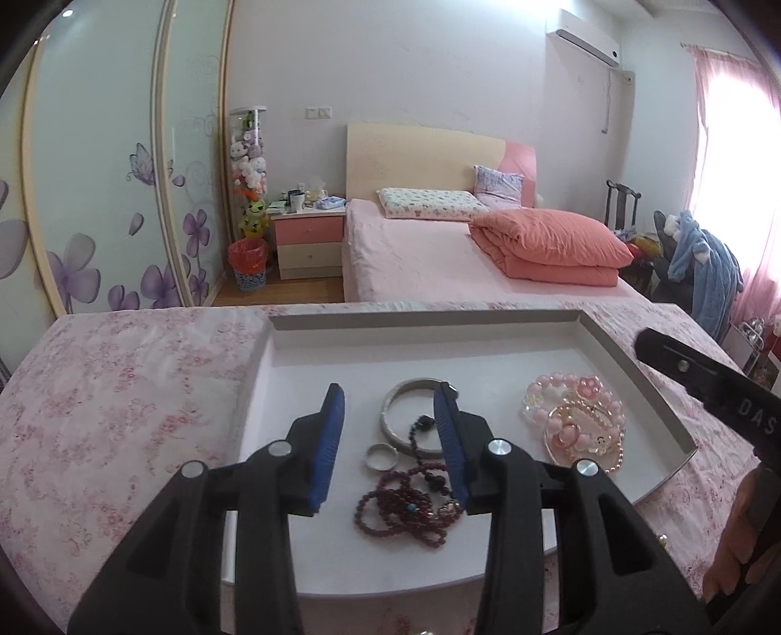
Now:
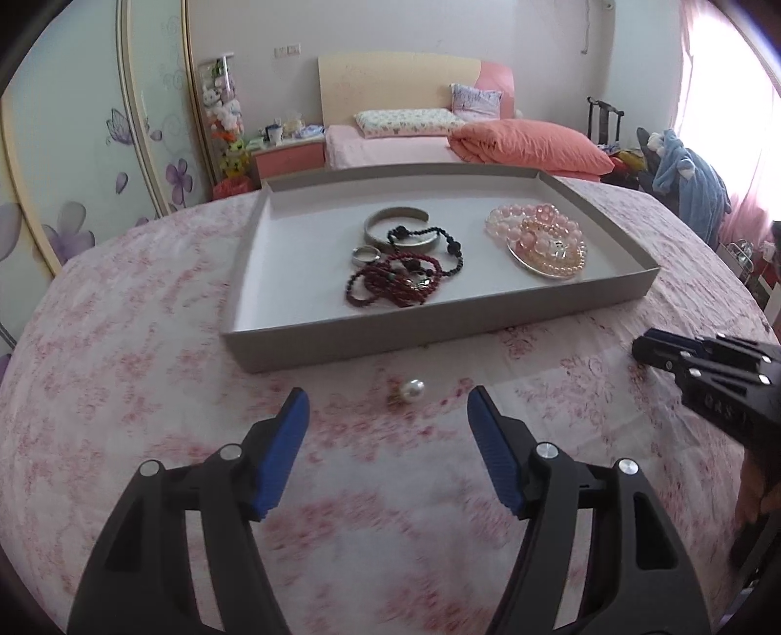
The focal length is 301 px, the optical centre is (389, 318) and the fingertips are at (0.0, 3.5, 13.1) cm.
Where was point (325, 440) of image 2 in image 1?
out of view
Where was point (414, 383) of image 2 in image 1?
[423, 634]
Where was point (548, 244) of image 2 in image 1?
[589, 440]
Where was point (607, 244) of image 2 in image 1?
[646, 415]
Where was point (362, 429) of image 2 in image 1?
out of view
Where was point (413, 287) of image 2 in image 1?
[434, 517]
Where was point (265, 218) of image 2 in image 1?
[265, 366]
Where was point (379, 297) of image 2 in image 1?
[394, 531]
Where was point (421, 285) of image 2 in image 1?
[443, 513]
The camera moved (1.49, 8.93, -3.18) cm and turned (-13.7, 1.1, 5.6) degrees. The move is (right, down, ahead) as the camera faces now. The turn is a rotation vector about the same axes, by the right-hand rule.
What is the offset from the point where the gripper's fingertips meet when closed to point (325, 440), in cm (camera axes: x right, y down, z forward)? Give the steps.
In image 1: out of view, so can't triangulate
Depth by eye: about 13.0 cm
Right of the camera: about -3.0 cm
Down from the camera: about 5.7 cm
From the fingertips = (right, down, depth) - fingertips = (-3.0, 5.7, 13.0) - (0.0, 3.5, 13.1) = (-3.0, 2.2, -0.1) cm
Between the fingers? no
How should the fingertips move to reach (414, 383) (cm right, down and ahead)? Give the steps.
In image 1: (423, 634)
Lens distortion: too large to triangulate
Depth by eye: about 14.1 cm
Right of the camera = (x - centre x) * depth / focal length = (414 - 389) * 14.1 / 301 = 1.2 cm
Down from the camera = (y - centre y) * depth / focal length = (383 - 318) * 14.1 / 301 = 3.0 cm
From the fingertips = (right, down, depth) - fingertips = (1.2, 3.0, 14.1) - (0.0, 3.5, 13.1) = (1.2, -0.5, 1.0) cm
Between the fingers? maybe
